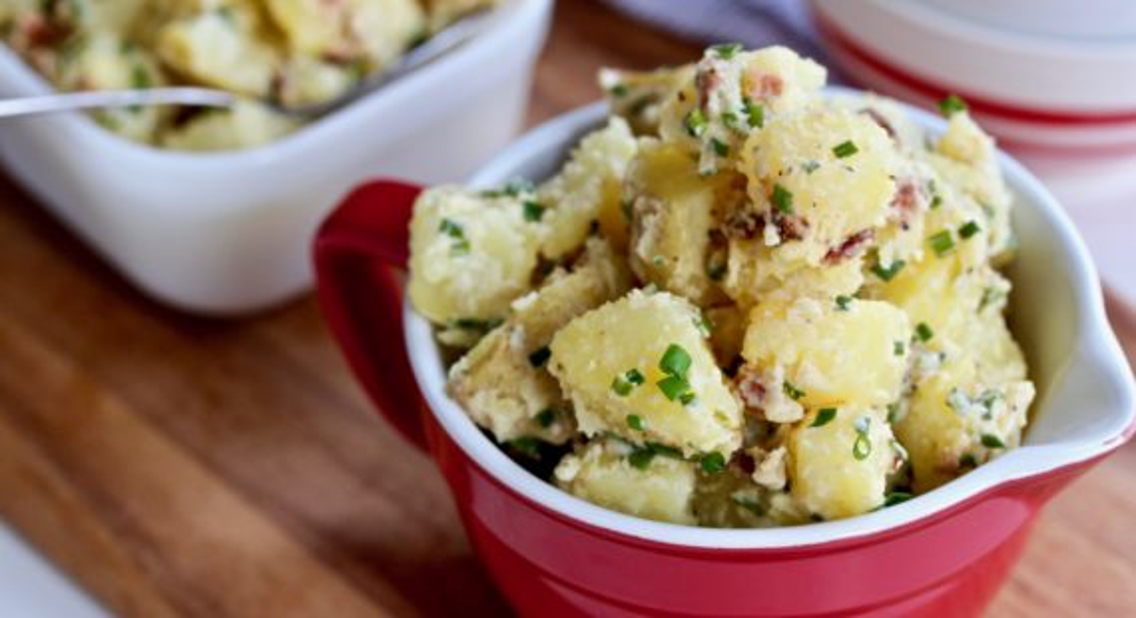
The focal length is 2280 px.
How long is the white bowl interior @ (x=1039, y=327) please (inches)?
4.8
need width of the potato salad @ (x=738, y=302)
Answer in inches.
4.0
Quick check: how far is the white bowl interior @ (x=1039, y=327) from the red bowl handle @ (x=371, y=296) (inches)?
5.1
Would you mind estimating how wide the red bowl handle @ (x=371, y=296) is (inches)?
0.6
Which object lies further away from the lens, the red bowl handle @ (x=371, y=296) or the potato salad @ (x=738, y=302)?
red bowl handle
